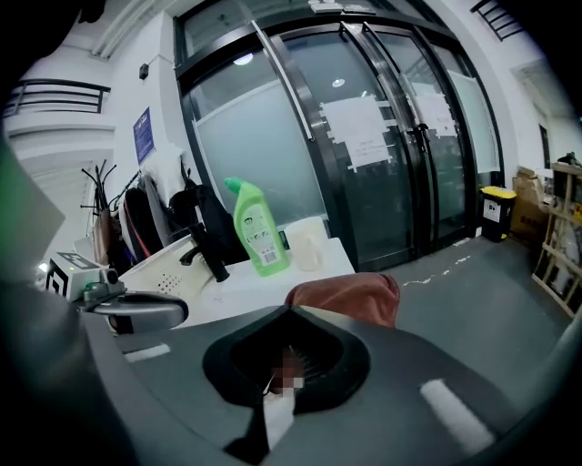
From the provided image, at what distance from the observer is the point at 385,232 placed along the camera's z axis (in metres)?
1.091

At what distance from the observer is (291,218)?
1.177 meters

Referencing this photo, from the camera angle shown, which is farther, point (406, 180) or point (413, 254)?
point (413, 254)

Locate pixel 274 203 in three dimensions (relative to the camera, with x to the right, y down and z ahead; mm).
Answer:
(-146, -281, 1147)

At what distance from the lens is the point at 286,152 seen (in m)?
0.993

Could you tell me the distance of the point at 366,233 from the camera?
3.637ft

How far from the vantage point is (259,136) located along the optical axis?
960 mm

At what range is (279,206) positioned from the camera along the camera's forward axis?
45.31 inches

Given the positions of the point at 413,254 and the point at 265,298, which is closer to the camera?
the point at 265,298

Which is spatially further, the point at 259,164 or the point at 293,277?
the point at 259,164

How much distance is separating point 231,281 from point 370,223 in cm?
113.0

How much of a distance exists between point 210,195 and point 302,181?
701 mm

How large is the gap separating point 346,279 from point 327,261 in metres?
0.096

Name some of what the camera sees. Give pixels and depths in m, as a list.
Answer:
- cloth (350, 296): 0.163 m

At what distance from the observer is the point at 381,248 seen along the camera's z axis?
1.145 m

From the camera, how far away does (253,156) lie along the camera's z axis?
1.022 m

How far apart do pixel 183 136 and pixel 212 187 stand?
1.766 ft

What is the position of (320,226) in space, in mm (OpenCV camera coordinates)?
(56, -20, 259)
